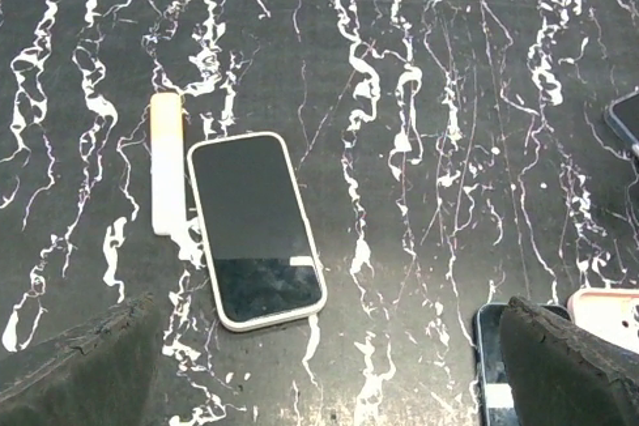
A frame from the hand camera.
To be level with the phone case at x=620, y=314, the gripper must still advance 14 cm.
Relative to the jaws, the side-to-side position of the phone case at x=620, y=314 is 21 cm to the right.
